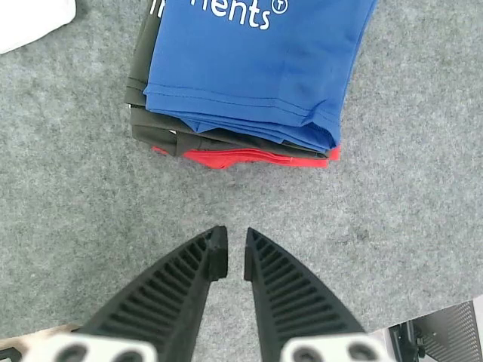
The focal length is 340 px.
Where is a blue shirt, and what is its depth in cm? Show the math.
Pixel: (256, 61)
Edges: (155, 45), (349, 76)
Span in the image = √((349 − 155)² + (76 − 45)²) = 196 px
Real span ≈ 14.1 cm
Depth = focal length × real span ÷ span in the image = 340 × 14.1 ÷ 196 = 24.5 cm
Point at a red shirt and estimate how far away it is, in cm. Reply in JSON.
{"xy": [249, 157], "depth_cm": 27.3}
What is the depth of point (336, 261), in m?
0.326
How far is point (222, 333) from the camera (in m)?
0.301
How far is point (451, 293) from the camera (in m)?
0.365
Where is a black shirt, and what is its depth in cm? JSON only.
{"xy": [152, 124], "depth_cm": 24.1}
